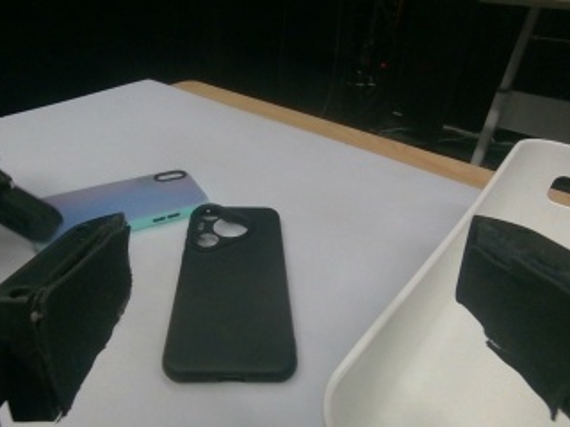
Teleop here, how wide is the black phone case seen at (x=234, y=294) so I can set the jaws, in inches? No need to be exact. 3
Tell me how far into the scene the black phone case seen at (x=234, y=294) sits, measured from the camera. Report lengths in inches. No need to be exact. 10
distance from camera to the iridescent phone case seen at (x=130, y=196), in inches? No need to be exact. 15
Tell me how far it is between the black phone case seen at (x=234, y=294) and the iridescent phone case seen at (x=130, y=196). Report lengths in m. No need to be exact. 0.17
